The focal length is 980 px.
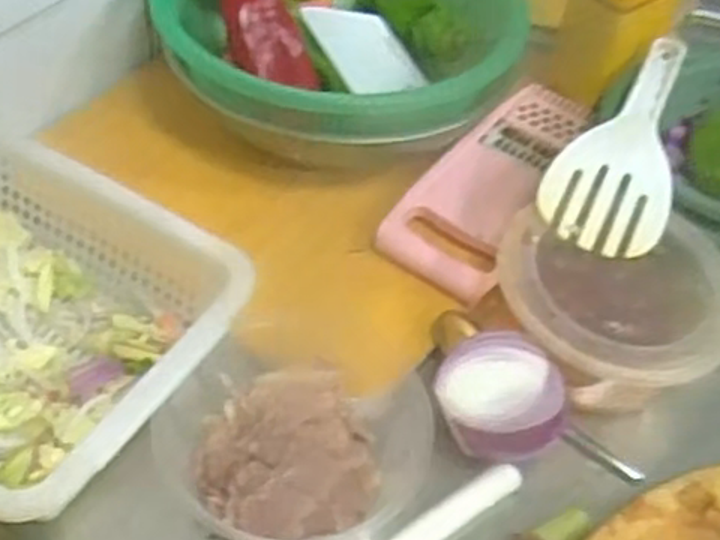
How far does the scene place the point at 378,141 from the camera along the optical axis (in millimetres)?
813

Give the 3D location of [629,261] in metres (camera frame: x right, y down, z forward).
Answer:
(0.194, -0.006, 0.718)

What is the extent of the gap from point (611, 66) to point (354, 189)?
0.253 m

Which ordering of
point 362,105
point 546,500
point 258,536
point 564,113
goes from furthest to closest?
point 564,113 > point 362,105 > point 546,500 > point 258,536

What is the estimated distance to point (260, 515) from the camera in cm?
59.7

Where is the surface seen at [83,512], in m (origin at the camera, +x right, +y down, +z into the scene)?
(-0.177, 0.155, 0.623)

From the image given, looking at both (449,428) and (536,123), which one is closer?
(449,428)

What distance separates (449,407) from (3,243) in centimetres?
35.5

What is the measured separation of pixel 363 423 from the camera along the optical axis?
2.181 ft

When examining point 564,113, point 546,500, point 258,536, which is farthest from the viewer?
point 564,113

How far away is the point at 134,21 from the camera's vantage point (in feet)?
2.869

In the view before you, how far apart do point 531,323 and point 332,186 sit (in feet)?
0.773

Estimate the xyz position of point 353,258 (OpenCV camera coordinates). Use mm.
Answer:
(-5, -9, 773)

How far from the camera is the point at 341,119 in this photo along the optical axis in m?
0.805

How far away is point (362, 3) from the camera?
961mm

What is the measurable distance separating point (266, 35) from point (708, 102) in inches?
15.38

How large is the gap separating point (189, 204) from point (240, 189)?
0.154 feet

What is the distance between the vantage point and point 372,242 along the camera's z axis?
2.565 ft

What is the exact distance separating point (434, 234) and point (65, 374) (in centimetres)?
30.6

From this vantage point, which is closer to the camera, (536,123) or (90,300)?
(90,300)

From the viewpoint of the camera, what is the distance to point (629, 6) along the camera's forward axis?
0.834 m

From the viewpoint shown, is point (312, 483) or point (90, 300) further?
point (90, 300)

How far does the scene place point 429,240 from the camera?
0.792m
